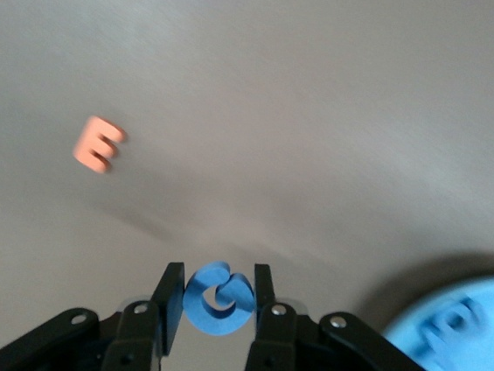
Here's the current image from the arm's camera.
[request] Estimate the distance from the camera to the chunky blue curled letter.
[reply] 156 millimetres.
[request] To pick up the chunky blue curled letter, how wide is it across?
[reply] 32 millimetres.
